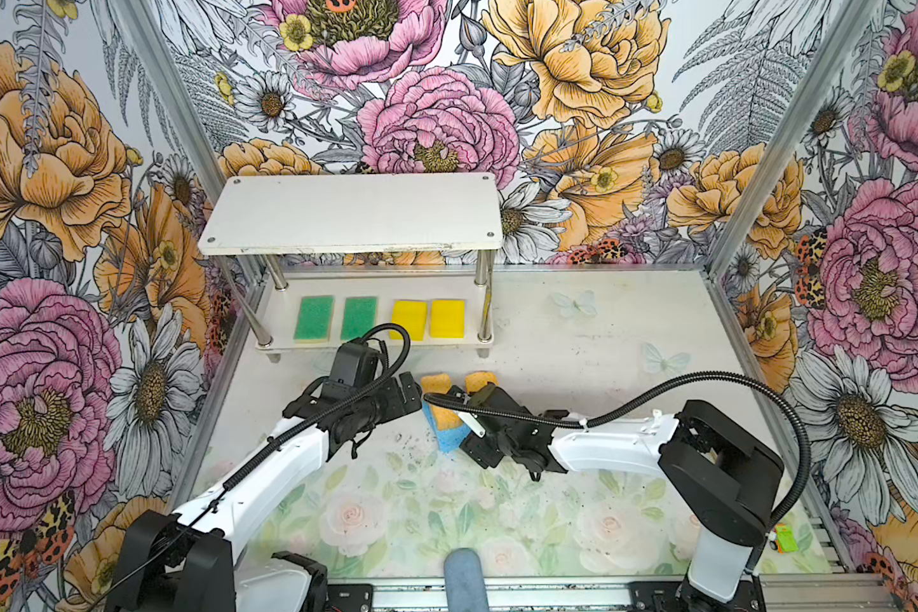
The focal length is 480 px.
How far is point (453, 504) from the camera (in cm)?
86.0
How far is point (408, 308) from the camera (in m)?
1.048
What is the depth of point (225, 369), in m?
1.106
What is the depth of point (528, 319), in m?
1.149
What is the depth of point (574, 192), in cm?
112.2
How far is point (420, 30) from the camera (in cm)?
86.3
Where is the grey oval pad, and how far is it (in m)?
(469, 597), 0.736 m
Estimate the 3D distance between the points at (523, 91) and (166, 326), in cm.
82.2
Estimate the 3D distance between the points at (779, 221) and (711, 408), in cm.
73.6
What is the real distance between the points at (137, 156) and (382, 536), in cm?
78.3
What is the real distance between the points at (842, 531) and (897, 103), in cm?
73.1
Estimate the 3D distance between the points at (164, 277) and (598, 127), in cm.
90.6
